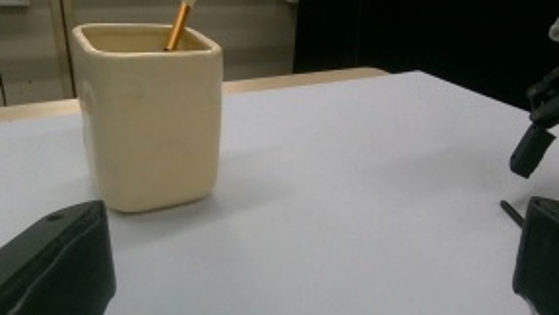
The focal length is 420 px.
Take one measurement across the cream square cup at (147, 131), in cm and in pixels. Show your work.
Real size ≈ 13.3 cm
Edge pixels: (147, 24), (147, 209)
Size in the image = 209 - 24 = 185 px
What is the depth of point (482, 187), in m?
0.378
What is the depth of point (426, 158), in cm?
41.9
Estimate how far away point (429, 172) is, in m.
0.392
